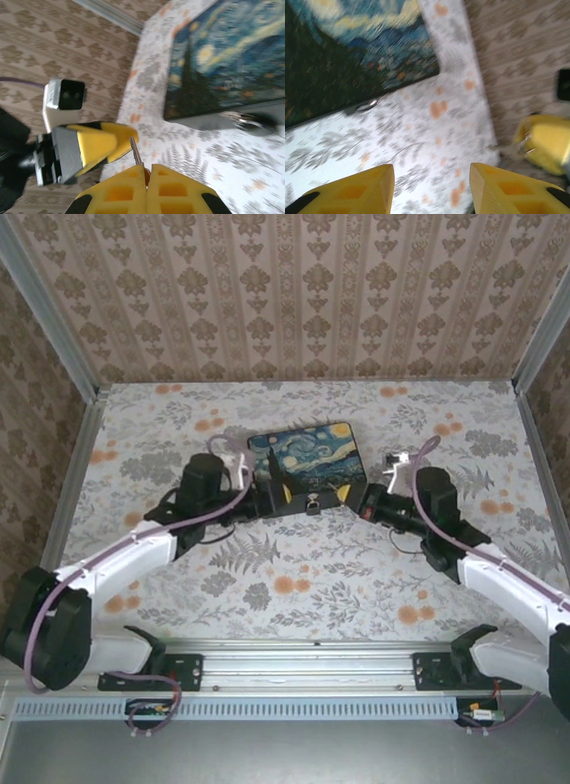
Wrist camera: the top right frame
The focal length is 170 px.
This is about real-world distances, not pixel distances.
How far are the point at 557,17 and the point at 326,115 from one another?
716 mm

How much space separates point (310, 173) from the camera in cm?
18.5

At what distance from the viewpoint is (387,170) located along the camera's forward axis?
0.268ft

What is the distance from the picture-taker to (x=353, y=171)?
22.2 cm

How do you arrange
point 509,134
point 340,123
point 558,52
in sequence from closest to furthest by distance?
point 340,123, point 558,52, point 509,134

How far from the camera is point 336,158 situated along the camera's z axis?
0.21 metres

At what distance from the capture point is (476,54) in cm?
72.3

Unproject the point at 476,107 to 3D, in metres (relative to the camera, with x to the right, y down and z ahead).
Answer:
(0.159, -0.002, 0.585)

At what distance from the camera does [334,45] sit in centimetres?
14.3

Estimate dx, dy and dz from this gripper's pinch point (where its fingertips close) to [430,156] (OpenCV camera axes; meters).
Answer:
(0.002, 0.064, 0.257)

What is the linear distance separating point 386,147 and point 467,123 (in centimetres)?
30.2

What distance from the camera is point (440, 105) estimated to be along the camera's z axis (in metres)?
0.41

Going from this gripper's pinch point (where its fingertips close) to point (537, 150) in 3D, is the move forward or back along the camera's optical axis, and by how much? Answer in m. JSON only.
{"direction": "forward", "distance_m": 0.060}

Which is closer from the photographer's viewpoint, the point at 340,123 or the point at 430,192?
the point at 340,123

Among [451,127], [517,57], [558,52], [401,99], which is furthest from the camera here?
[517,57]

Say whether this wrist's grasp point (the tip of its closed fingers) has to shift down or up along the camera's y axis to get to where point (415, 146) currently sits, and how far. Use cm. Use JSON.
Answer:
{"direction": "down", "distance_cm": 3.8}

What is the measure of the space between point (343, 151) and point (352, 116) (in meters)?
0.05

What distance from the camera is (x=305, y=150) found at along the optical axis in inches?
7.30

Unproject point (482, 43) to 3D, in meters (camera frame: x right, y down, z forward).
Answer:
(0.218, -0.260, 0.703)

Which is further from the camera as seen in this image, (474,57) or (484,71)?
(484,71)

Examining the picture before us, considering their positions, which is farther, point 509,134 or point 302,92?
point 509,134

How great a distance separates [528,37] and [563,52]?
0.397 feet

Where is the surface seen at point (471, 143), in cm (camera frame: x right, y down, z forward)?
(12.2, 10.5, 50.4)

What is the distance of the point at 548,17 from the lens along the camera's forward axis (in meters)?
0.57

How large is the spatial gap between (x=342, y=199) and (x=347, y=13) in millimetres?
161

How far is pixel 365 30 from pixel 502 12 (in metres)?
0.65

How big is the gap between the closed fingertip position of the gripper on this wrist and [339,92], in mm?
99
